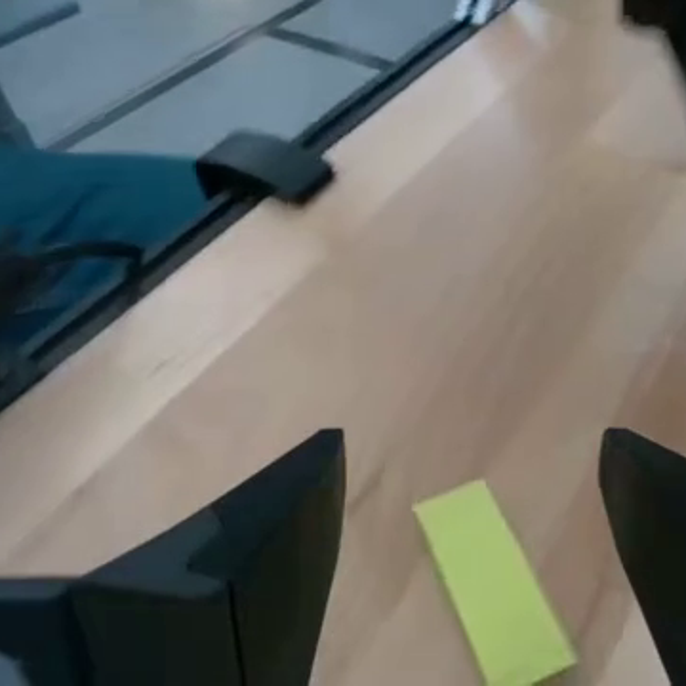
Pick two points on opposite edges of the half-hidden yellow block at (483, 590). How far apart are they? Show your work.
Real size ≈ 2.0 cm
Endpoints: (454, 603), (531, 570)
Size in the image = √((531 − 454)² + (603 − 570)²) = 84 px
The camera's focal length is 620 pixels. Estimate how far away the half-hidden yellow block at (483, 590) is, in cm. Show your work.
Distance from the camera = focal length × real size ÷ size in the image = 620 × 2.0 ÷ 84 = 14.8 cm
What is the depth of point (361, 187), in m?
0.25
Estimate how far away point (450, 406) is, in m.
0.18
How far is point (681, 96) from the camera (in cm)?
27.1
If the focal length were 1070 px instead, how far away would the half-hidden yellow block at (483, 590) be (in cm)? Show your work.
Distance from the camera = focal length × real size ÷ size in the image = 1070 × 2.0 ÷ 84 = 25.5 cm
